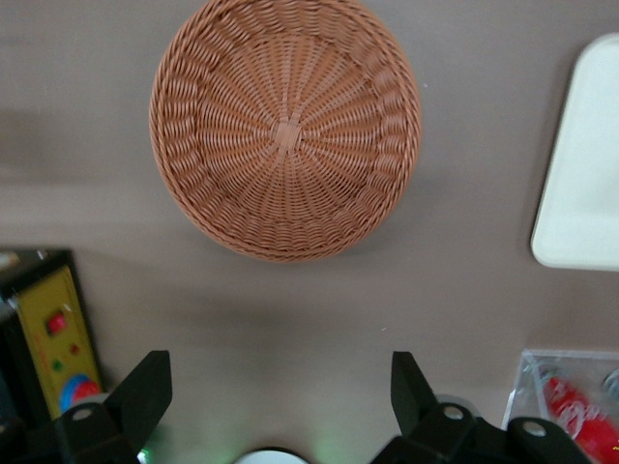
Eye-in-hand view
Prompt: Is the basket at <286, 131> at a distance of less than 68 centimeters from the tips of the gripper fingers? Return JSON.
Response: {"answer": true}

